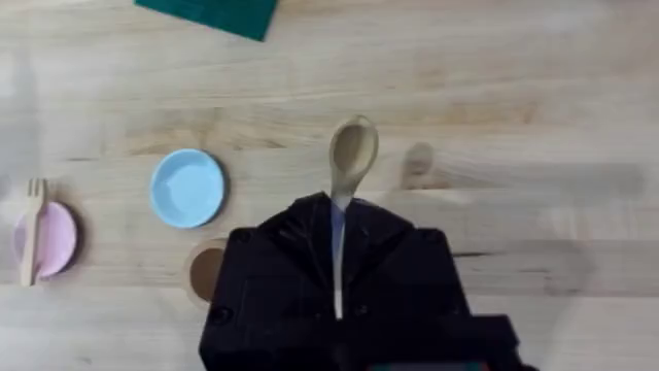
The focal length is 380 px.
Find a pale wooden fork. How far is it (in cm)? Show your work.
Location: (37, 191)
Edge pixels: (28, 286), (38, 178)
Span in the image = sqrt((38 - 28)^2 + (286 - 178)^2) = 108 px
True span: about 11.3 cm
Distance from the camera = focal length * true span / span in the image = 380 * 11.3 / 108 = 39.8 cm
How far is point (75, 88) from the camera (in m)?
0.422
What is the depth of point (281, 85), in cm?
37.5
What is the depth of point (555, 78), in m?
0.327
